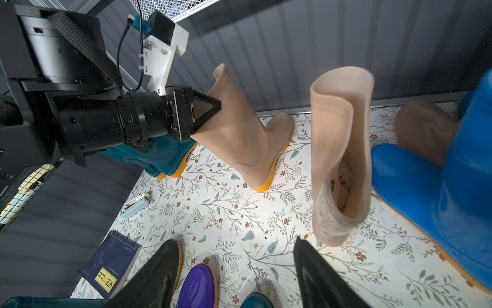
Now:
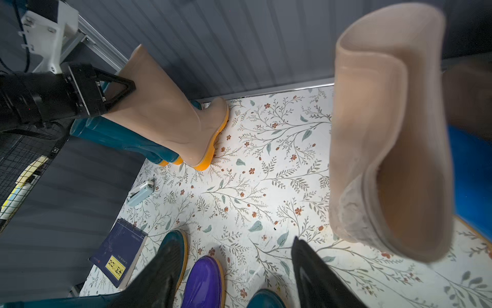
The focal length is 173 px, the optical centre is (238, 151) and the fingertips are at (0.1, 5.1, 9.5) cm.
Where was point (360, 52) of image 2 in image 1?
[325, 95]
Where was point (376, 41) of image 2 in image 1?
[335, 88]
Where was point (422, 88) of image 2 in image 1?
[361, 122]
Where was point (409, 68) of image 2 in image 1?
[354, 108]
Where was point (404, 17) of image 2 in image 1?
[352, 74]
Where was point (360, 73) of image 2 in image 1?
[326, 109]
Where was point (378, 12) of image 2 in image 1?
[337, 69]
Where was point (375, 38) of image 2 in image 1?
[335, 86]
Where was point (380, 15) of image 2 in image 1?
[338, 72]
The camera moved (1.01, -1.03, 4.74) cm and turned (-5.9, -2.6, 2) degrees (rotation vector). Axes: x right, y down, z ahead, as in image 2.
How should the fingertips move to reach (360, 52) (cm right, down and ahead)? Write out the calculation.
Match in image 1: (325, 95)
Lens distortion: small
Without the rotation = (325, 95) rotated by (5.9, 2.6, -2) degrees = (337, 69)
Shift in x = 337 − 360 = -23 px
Pixels from centre = 337 − 238 = 99 px
Depth = (focal length × move right − pixels from centre × move ahead) ÷ shift = (173 × 1.01 − 99 × 4.74) ÷ (-23) = (174.73 − 469.26) ÷ (-23) = -294.53 ÷ (-23) = 12.8 cm
Right of the camera ≈ 9.1 cm
Down from the camera ≈ -6.8 cm
Offset = (right, down, depth) − fingertips = (9.1, -6.8, 12.8) − (0.1, 5.1, 9.5) = (9.0, -11.9, 3.3) cm
If I closed now, would that point be between the fingertips? no
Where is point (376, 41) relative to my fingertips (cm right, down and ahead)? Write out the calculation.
Match in image 1: (335, 88)
Lens distortion: small
Without the rotation = (335, 88) rotated by (5.9, 2.6, -2) degrees = (348, 61)
Shift in x = 348 − 376 = -28 px
Pixels from centre = 348 − 238 = 110 px
Depth = (focal length × move right − pixels from centre × move ahead) ÷ shift = (173 × 1.01 − 110 × 4.74) ÷ (-28) = (174.73 − 521.4) ÷ (-28) = -346.67 ÷ (-28) = 12.4 cm
Right of the camera ≈ 10.0 cm
Down from the camera ≈ -7.3 cm
Offset = (right, down, depth) − fingertips = (10.0, -7.3, 12.4) − (0.1, 5.1, 9.5) = (9.9, -12.4, 2.9) cm
If I closed now, would that point be between the fingertips? no
